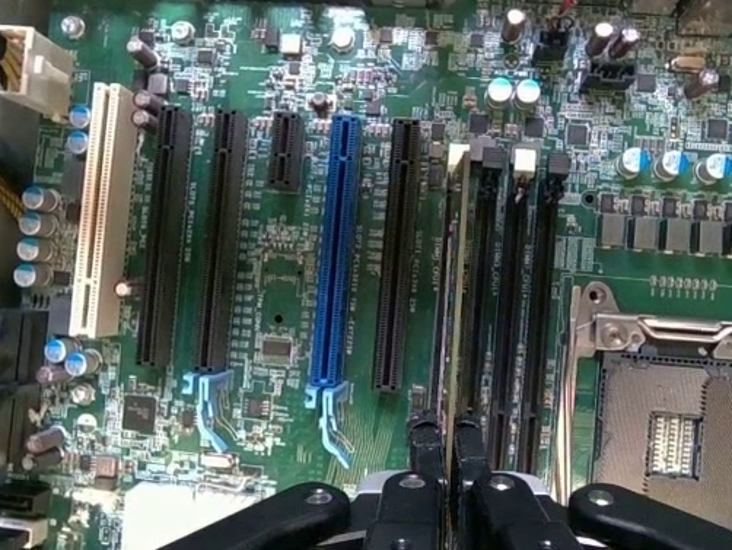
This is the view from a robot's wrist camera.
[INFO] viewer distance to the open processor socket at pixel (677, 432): 18.1 centimetres
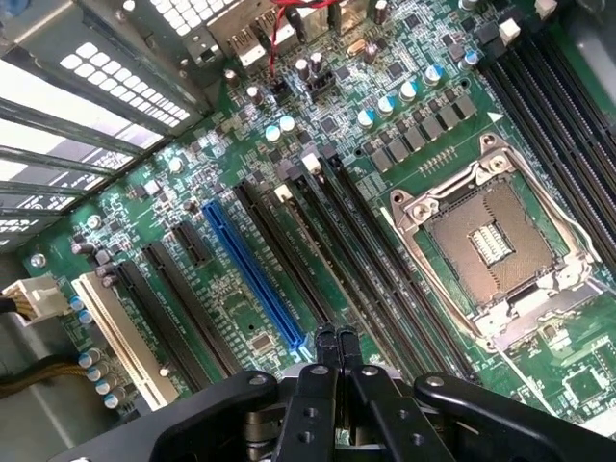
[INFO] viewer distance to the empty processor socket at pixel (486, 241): 20.1 centimetres
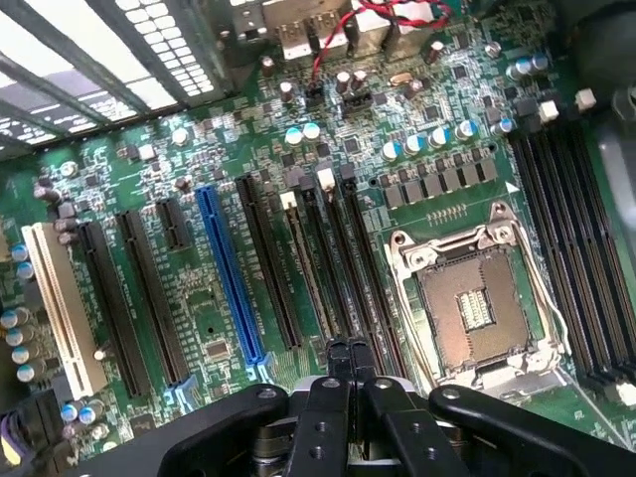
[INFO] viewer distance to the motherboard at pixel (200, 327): 20.0 centimetres
